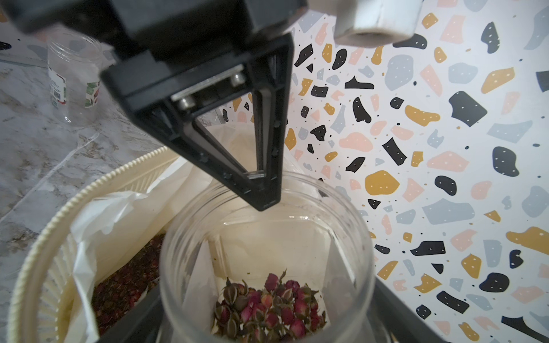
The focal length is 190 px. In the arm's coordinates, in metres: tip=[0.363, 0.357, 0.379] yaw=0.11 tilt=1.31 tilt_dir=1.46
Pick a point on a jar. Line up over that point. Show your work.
Jar: at (75, 60)
Going straight down, the gripper lands at: (125, 339)
Gap right in the image ≈ -0.248 m
Gap up in the image ≈ 0.306 m
Image right, in the arm's axes = (cos(yaw), sin(yaw)) = (cos(0.11), sin(0.11)) = (0.994, 0.110)
Image up, in the arm's axes = (-sin(yaw), cos(yaw)) = (-0.110, 0.994)
Move = gap right · image right + gap up · image up = -0.248 · (0.994, 0.110) + 0.306 · (-0.110, 0.994) = (-0.280, 0.277) m
Goal = tip + move = (0.363, 0.357) + (-0.280, 0.277) = (0.083, 0.634) m
Length of the move = √((-0.280)² + 0.277²) = 0.394 m
Lined up before the move (within 0.02 m)? 0.394 ≥ 0.02, so no
